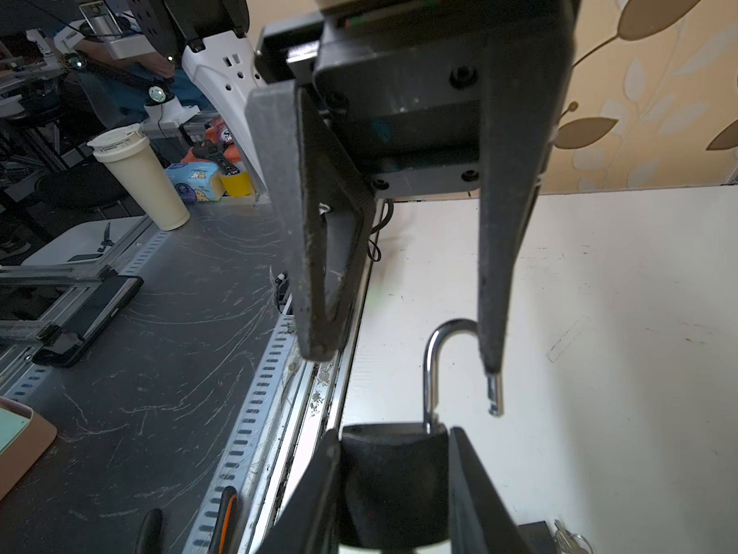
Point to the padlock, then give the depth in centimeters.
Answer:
[392,474], 8.5 centimeters

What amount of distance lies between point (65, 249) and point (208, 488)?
125.6 cm

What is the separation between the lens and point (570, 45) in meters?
0.07

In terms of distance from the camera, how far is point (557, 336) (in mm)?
394

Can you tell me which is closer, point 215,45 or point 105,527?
point 215,45

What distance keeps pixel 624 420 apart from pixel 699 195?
0.48 meters

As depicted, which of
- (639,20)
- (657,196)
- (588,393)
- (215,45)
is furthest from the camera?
(657,196)

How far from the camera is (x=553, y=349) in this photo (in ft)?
1.26

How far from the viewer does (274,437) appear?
0.38 metres

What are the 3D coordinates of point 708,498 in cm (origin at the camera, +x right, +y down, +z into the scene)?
(31.3, 19.2, 26.2)

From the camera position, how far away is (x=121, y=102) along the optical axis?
125.5cm

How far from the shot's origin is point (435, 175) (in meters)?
0.13

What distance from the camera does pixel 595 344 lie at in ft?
1.23

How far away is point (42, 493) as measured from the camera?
0.39 m

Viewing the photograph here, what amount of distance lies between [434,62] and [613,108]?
0.67m

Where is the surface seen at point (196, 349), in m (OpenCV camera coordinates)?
(-0.253, 0.101, 0.490)

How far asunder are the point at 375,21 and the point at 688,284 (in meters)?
0.56

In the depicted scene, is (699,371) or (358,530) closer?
(358,530)
